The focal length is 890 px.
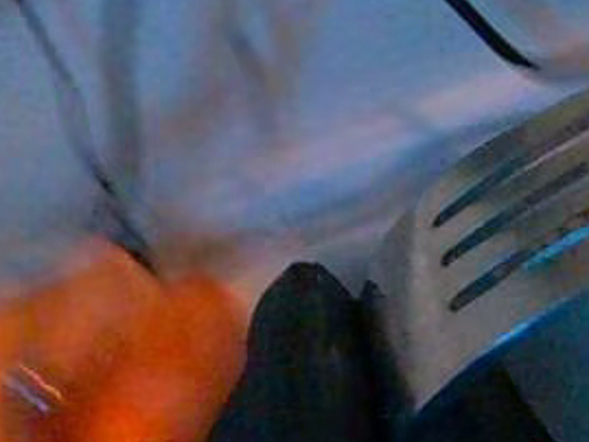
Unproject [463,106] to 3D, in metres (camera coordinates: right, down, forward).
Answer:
(0.084, -0.058, 0.432)

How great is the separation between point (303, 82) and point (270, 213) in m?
0.079

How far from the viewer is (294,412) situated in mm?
67

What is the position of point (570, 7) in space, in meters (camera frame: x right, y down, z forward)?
(0.123, -0.096, 0.388)

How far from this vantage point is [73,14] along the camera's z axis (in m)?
0.464

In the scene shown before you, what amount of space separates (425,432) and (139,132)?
0.441 meters

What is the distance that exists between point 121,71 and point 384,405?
1.393 ft

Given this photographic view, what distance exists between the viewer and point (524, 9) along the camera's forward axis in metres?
0.394

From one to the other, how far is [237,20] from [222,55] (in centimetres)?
2.3

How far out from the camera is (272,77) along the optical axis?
0.461 meters

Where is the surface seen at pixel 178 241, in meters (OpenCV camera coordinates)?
(-0.068, 0.012, 0.508)

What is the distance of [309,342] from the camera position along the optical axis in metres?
0.073

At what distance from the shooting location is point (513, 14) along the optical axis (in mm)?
397

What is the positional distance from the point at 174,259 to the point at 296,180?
3.31 inches

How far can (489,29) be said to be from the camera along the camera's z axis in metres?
0.403

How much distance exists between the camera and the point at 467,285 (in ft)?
0.245

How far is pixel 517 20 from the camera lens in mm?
398

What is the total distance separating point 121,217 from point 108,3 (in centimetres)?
13.2
